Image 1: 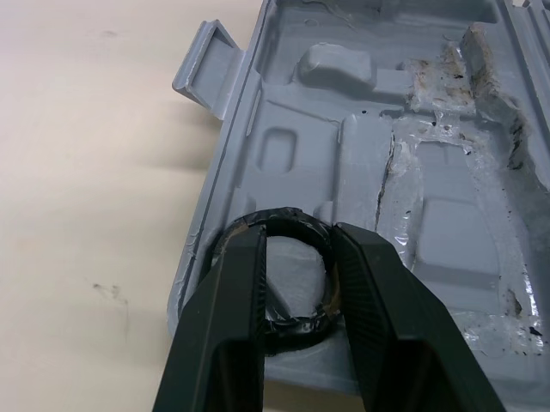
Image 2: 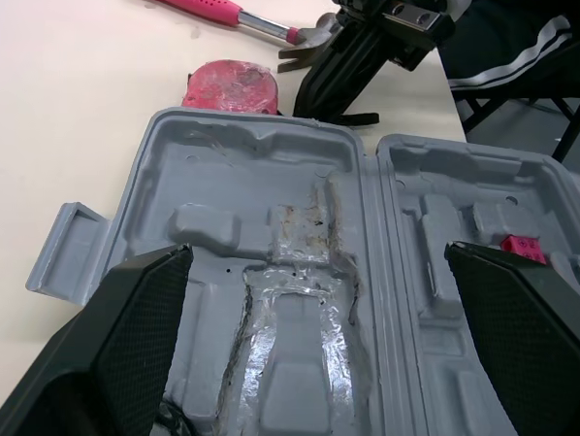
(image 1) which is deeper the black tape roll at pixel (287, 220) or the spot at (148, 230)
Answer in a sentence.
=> As for the black tape roll at pixel (287, 220) and the spot at (148, 230), the farther away is the spot at (148, 230).
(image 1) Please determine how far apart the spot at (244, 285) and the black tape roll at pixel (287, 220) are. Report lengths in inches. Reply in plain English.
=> Straight-line distance, the spot at (244, 285) to the black tape roll at pixel (287, 220): 1.5 inches.
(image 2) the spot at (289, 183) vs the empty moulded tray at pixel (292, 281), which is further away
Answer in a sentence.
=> Out of the spot at (289, 183) and the empty moulded tray at pixel (292, 281), the one further from the camera is the spot at (289, 183).
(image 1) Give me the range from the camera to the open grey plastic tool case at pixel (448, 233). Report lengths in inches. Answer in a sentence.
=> The open grey plastic tool case at pixel (448, 233) lies at roughly 4.5 inches from the camera.
